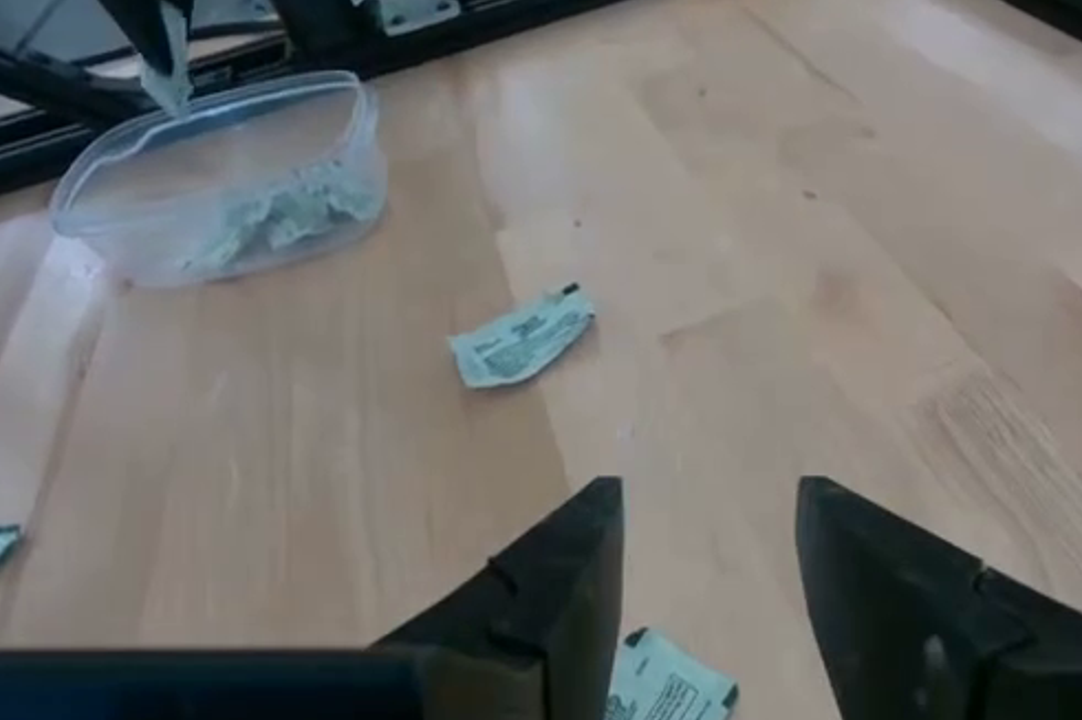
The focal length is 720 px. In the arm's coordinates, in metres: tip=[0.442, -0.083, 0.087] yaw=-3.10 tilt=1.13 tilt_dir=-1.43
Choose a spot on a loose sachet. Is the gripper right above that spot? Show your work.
Loose sachet: at (662, 705)
Where the gripper would land: (752, 717)
Gap right in the picture ≈ -0.022 m
Gap up in the picture ≈ 0.003 m
Picture right, in the arm's axes = (cos(yaw), sin(yaw)) = (cos(-3.10), sin(-3.10)) = (-0.999, -0.042)
Picture up, in the arm's axes = (-sin(yaw), cos(yaw)) = (0.042, -0.999)
Move = gap right × picture right + gap up × picture up = -0.022 × (-0.999, -0.042) + 0.003 × (0.042, -0.999) = (0.022, -0.002) m
Goal = tip + move = (0.442, -0.083) + (0.022, -0.002) = (0.464, -0.085) m
Distance to move = √(0.022² + (-0.002)²) = 0.022 m
Lined up (within 0.02 m)? 0.022 ≥ 0.02, so no
